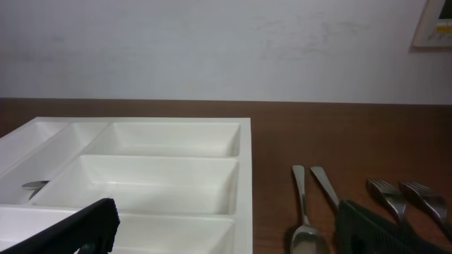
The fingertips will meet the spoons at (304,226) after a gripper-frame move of 0.09 meters right, 0.15 meters down and 0.12 meters forward.
